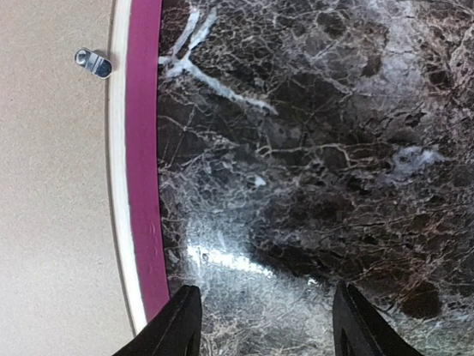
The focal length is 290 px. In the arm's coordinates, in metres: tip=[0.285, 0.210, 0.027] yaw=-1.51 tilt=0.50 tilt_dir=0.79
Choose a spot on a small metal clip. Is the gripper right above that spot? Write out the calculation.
Small metal clip: at (87, 59)
Spot straight below the gripper: (282, 278)
Gap right in the image ≈ -0.089 m
Gap up in the image ≈ 0.094 m
Image right, in the arm's axes = (cos(yaw), sin(yaw)) = (cos(-1.51), sin(-1.51)) = (0.061, -0.998)
Image up, in the arm's axes = (-sin(yaw), cos(yaw)) = (0.998, 0.061)
Move = gap right * image right + gap up * image up = -0.089 * (0.061, -0.998) + 0.094 * (0.998, 0.061) = (0.088, 0.095) m
Goal = tip + move = (0.285, 0.210) + (0.088, 0.095) = (0.373, 0.305) m
Distance to move = sqrt(0.088^2 + 0.095^2) = 0.129 m
Lined up (within 0.02 m)? 0.129 >= 0.02, so no
